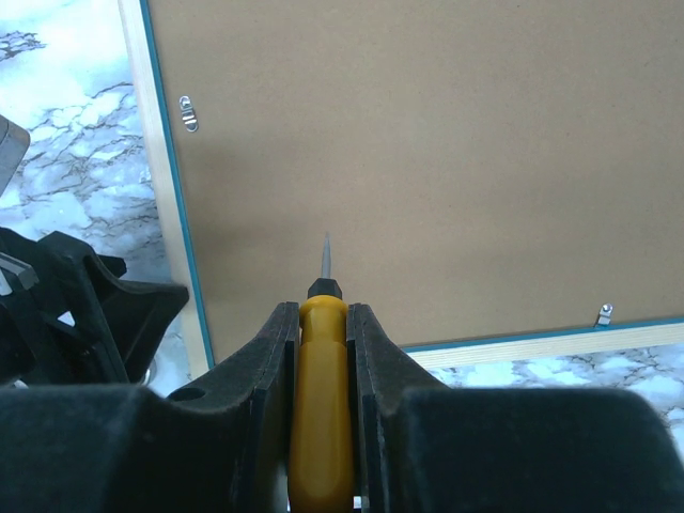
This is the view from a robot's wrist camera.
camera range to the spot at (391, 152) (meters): 0.288
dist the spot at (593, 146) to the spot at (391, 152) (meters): 0.139
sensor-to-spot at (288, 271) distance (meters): 0.302
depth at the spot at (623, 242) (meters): 0.299
